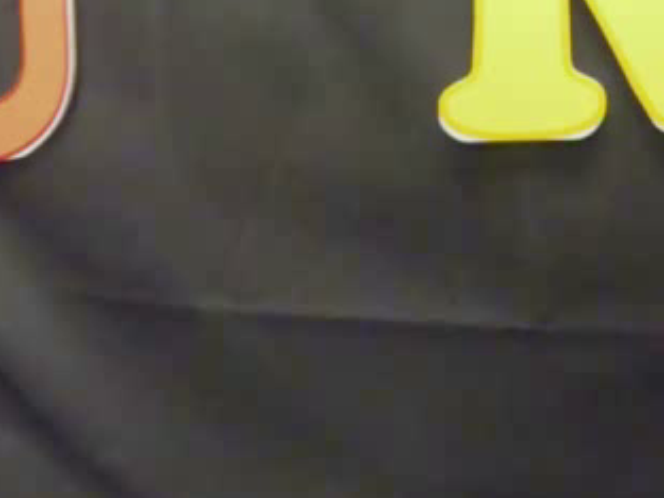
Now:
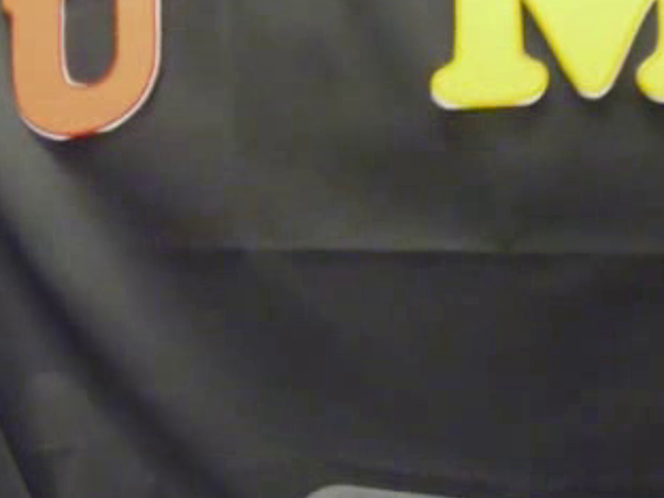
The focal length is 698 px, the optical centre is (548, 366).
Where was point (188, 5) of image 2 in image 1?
out of view
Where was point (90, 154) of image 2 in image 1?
[5, 185]
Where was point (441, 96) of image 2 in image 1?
[453, 125]
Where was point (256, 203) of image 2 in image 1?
[210, 252]
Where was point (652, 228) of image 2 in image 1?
out of view
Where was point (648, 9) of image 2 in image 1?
out of view
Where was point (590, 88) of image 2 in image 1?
out of view
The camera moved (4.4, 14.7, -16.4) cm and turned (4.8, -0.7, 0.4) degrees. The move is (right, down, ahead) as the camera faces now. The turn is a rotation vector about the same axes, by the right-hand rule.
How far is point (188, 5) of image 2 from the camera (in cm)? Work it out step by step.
In image 1: out of view, so can't triangulate
Estimated depth ≈ 60.5 cm
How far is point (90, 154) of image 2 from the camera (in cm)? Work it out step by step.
In image 1: (5, 185)
Lens distortion: too large to triangulate
Estimated depth ≈ 69.4 cm
